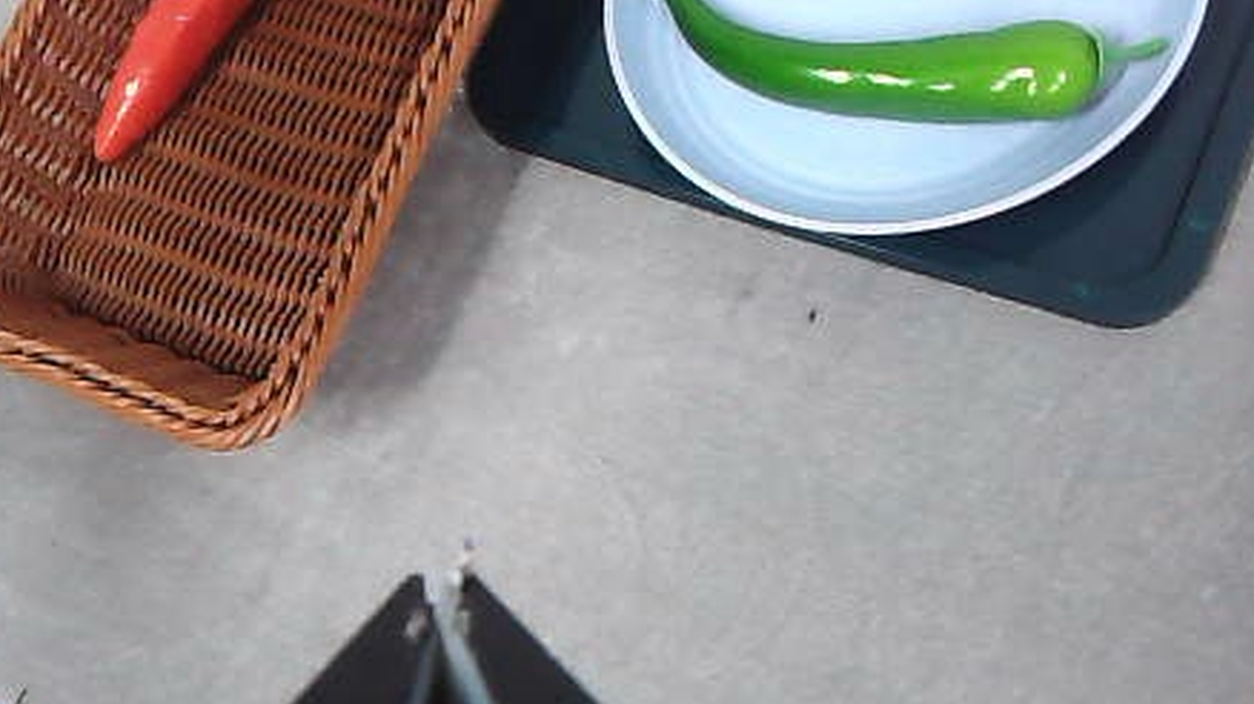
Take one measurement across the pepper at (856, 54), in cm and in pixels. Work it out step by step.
True size ≈ 14.0 cm
Edge pixels: (682, 32), (1102, 87)
Apparent size = √((1102 - 682)² + (87 - 32)²) = 424 px
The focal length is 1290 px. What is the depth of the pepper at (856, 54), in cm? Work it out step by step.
Depth = focal length · true size / apparent size = 1290 · 14.0 / 424 = 42.6 cm
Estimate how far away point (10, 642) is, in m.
0.51
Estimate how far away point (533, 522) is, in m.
0.46
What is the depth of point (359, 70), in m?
0.52
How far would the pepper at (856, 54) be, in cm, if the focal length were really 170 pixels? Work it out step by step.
Depth = focal length · true size / apparent size = 170 · 14.0 / 424 = 5.6 cm
